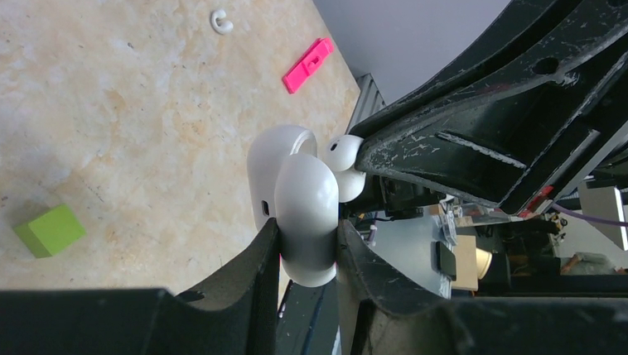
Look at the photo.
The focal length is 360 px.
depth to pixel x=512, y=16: 6 inches
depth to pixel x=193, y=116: 14 inches
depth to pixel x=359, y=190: 6 inches
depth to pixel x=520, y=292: 155 inches
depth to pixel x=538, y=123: 6 inches
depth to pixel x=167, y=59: 14 inches
